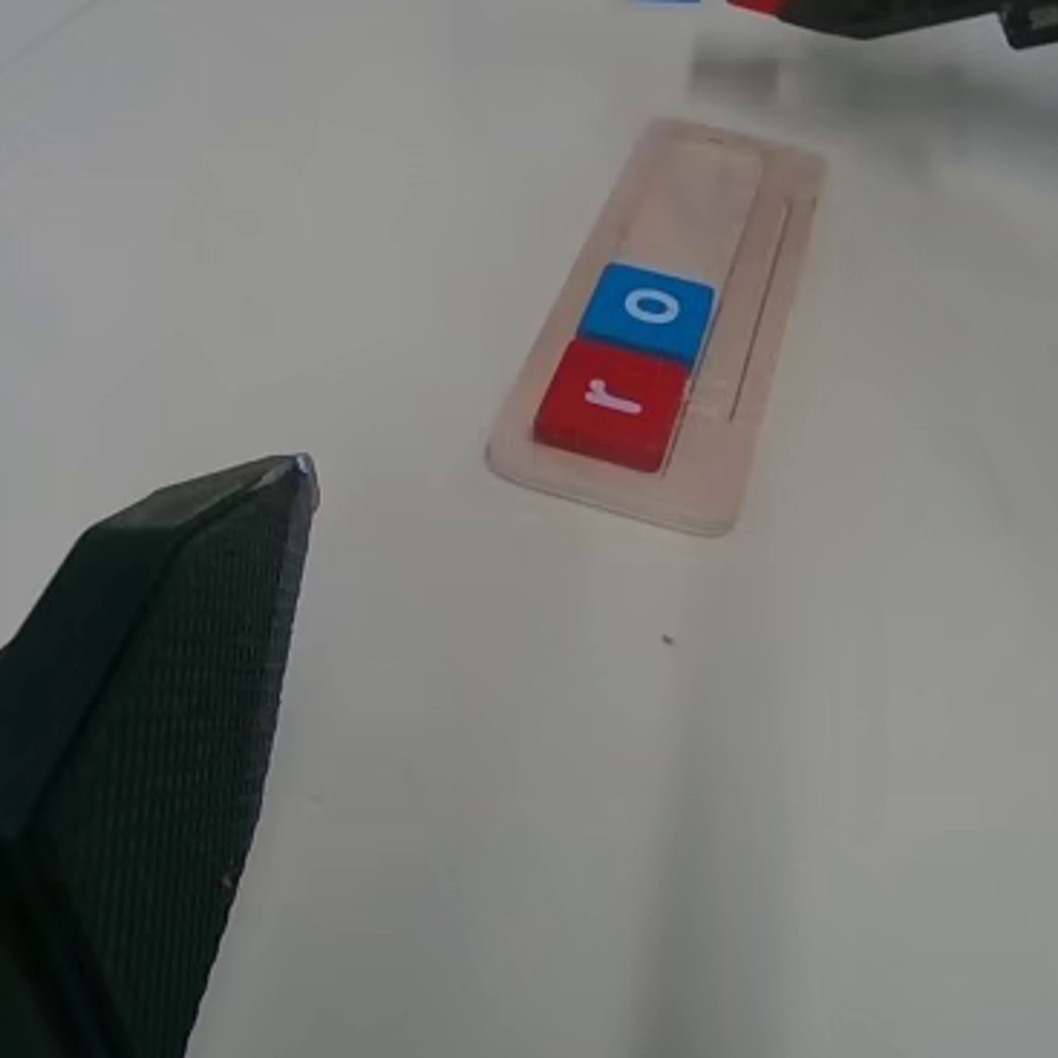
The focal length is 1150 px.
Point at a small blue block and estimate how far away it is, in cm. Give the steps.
Pixel: (644, 309)
Opposite edges: (591, 297), (708, 328)
Size in the image = √((708 - 591)² + (328 - 297)²) = 121 px
Actual size ≈ 3.1 cm
Depth = focal length · actual size / size in the image = 1150 · 3.1 / 121 = 29.5 cm
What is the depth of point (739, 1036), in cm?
17.8
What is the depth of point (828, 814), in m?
0.21
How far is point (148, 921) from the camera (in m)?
0.07
